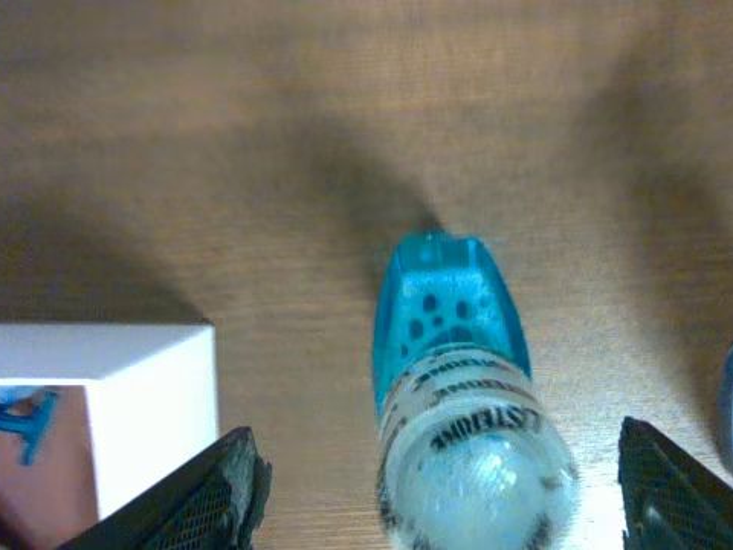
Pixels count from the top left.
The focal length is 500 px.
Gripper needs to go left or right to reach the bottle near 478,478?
right

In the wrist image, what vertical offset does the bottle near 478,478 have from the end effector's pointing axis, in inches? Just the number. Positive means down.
0.1

